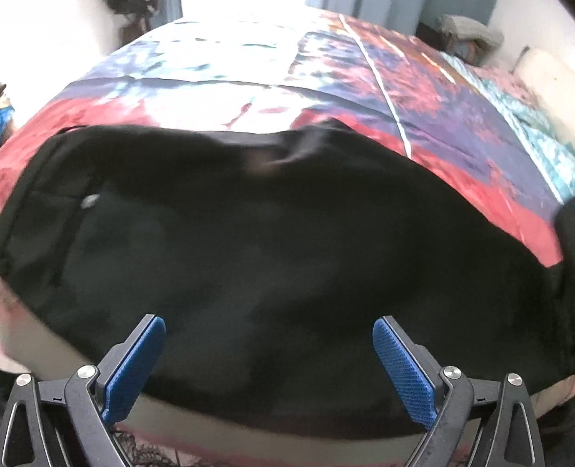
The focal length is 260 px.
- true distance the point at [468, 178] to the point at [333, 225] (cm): 28
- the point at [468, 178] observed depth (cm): 31
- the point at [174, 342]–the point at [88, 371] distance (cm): 7
